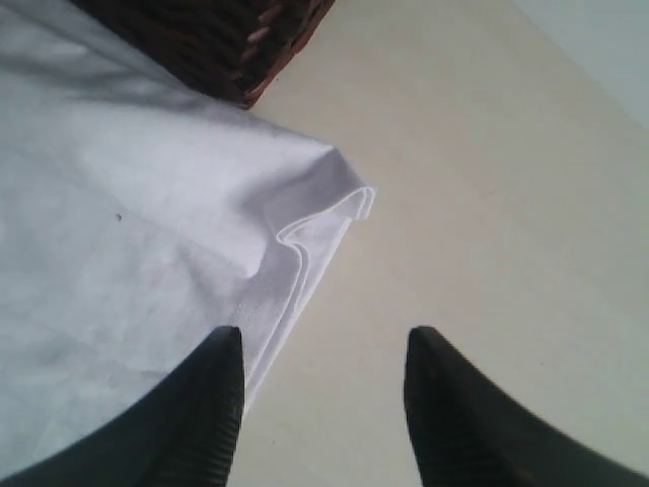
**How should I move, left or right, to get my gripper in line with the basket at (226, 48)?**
Left

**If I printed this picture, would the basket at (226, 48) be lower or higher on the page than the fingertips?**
Higher

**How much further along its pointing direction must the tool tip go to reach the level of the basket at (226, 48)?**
Roughly 0.124 m

